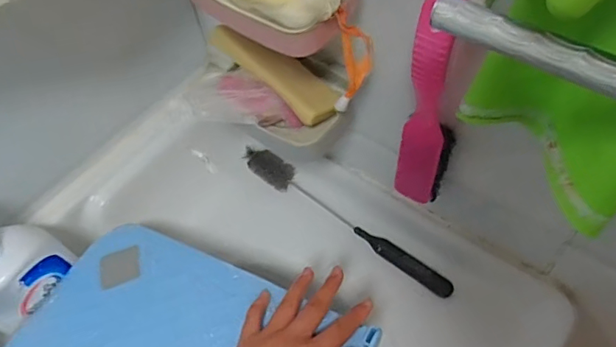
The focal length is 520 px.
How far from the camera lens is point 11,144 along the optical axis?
0.493m

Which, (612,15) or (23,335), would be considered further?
(23,335)

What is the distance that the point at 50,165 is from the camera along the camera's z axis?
531mm

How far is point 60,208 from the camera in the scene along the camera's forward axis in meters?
0.552

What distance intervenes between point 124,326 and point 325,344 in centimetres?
18.8

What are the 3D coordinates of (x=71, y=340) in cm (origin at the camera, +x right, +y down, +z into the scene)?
(-20.7, 14.6, 46.8)

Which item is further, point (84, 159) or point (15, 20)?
point (84, 159)

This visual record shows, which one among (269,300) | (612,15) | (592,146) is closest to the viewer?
(612,15)

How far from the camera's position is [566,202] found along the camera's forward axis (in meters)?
0.270

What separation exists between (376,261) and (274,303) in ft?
0.548

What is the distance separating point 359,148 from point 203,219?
0.202 meters

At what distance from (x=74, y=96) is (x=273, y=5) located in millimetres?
284

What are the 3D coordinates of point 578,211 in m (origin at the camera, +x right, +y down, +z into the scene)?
(0.138, 0.019, 0.263)

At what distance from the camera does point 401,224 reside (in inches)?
22.95

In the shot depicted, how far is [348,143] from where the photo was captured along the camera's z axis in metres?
0.592

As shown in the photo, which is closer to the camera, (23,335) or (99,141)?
(23,335)

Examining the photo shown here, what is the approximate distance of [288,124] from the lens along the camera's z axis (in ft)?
1.579

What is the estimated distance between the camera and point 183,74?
600 millimetres

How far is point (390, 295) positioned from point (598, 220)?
0.331 m

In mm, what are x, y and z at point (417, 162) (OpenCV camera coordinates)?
(100, -10, 474)

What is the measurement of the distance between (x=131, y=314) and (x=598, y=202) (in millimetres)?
387

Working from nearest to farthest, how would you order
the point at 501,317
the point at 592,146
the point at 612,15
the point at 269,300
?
1. the point at 612,15
2. the point at 592,146
3. the point at 269,300
4. the point at 501,317

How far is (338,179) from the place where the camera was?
0.617 m
